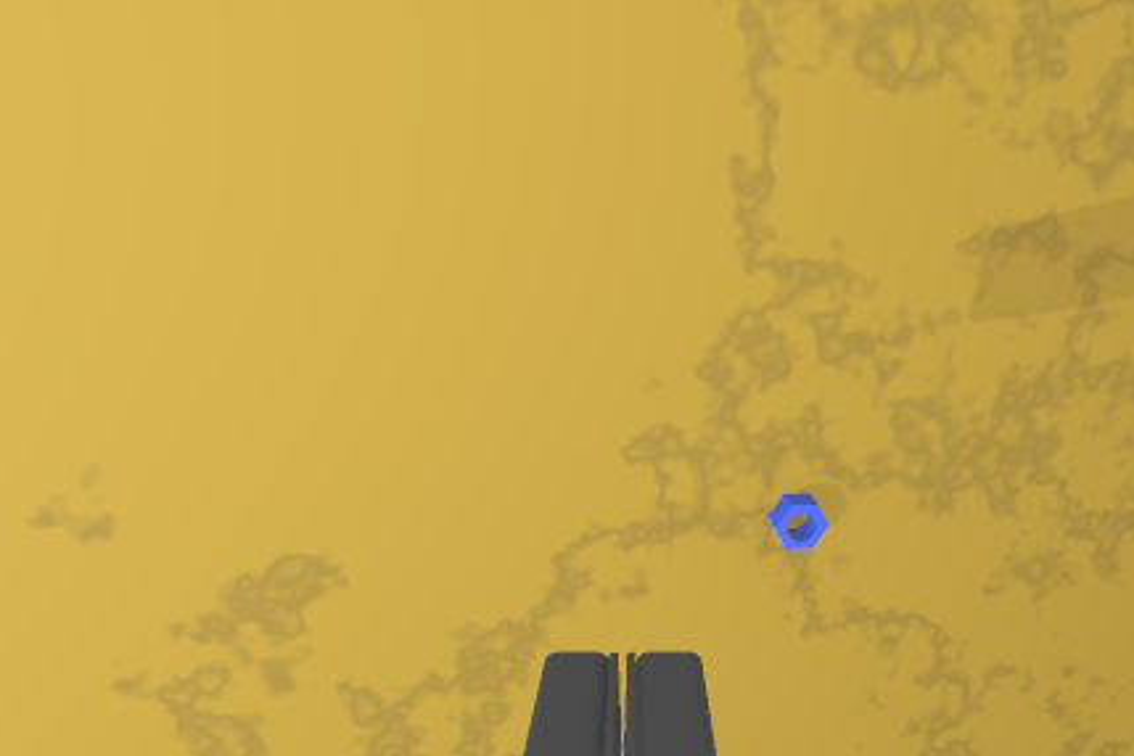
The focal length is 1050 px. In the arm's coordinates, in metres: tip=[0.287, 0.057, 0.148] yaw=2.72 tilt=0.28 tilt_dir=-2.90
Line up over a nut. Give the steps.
Nut: at (807, 529)
Going straight down, the gripper lands at: (544, 435)
Offset right in the picture ≈ 0.051 m
Offset up in the picture ≈ -0.025 m
Picture right, in the arm's axes = (cos(yaw), sin(yaw)) = (cos(2.72), sin(2.72)) = (-0.912, 0.409)
Picture up, in the arm's axes = (-sin(yaw), cos(yaw)) = (-0.409, -0.912)
Move = offset right · picture right + offset up · picture up = 0.051 · (-0.912, 0.409) + (-0.025) · (-0.409, -0.912) = (-0.036, 0.044) m
New position = tip + move = (0.287, 0.057) + (-0.036, 0.044) = (0.251, 0.101) m
Distance to move = √((-0.036)² + 0.044²) = 0.057 m
Lined up to begin with (within 0.02 m)? 0.057 ≥ 0.02, so no
